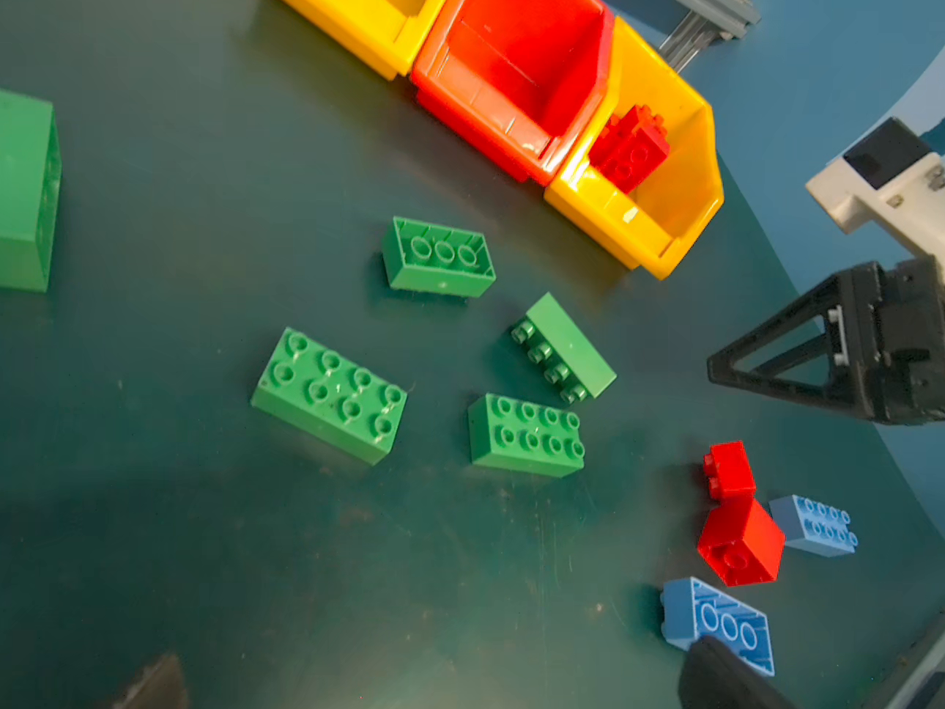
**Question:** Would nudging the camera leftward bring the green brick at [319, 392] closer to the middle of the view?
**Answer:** yes

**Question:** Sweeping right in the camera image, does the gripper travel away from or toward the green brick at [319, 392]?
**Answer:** away from

